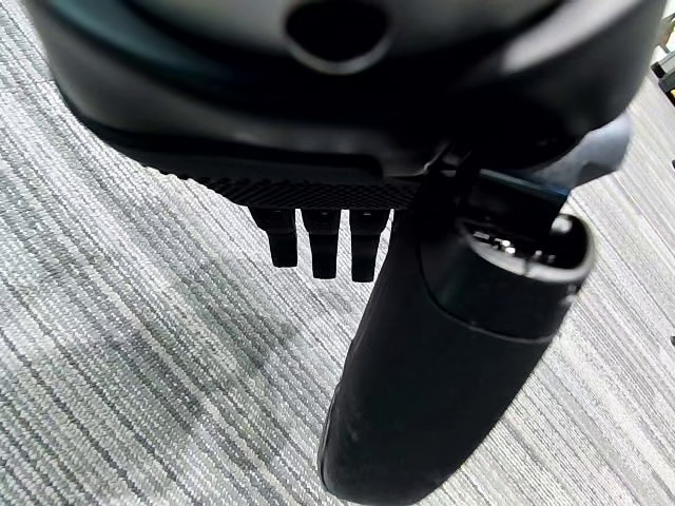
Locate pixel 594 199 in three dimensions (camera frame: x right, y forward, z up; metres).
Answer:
(0.385, 0.515, 0.105)

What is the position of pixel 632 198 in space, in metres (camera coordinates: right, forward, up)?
(0.517, 0.596, 0.123)

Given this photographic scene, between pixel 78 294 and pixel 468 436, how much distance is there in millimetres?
209

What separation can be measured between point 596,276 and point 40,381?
54.7cm

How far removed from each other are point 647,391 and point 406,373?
477mm

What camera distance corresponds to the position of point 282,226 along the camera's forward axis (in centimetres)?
14.1

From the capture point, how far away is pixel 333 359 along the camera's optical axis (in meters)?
0.230

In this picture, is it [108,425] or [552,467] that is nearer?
[108,425]

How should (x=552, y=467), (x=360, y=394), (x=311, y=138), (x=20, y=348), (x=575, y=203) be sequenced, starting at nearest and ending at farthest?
1. (x=311, y=138)
2. (x=360, y=394)
3. (x=20, y=348)
4. (x=552, y=467)
5. (x=575, y=203)

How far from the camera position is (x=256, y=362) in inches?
8.19

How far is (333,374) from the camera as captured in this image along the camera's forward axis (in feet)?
0.743

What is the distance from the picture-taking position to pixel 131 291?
18.9 centimetres

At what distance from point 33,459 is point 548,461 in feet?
1.197

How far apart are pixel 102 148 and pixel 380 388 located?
23.7 cm

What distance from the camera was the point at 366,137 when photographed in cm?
5.2

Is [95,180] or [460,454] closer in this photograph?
[460,454]

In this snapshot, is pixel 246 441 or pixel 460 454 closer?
pixel 460 454

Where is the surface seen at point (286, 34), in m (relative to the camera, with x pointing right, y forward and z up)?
(-0.009, 0.041, 0.030)

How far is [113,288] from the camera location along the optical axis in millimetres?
185

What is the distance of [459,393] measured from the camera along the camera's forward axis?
0.207 ft

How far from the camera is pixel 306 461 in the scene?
20.4 cm

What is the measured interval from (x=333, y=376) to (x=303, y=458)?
52 mm

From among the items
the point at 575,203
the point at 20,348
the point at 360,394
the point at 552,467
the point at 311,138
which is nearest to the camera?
the point at 311,138
